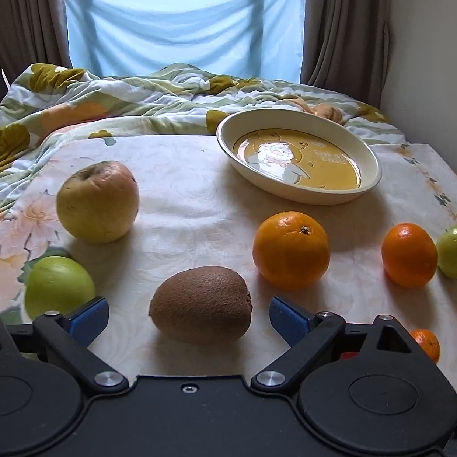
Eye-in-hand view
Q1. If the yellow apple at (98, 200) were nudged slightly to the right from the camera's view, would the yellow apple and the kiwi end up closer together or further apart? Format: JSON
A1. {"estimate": "closer together"}

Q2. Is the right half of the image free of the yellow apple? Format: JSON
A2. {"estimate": "yes"}

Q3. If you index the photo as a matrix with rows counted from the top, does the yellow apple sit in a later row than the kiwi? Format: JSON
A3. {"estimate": "no"}

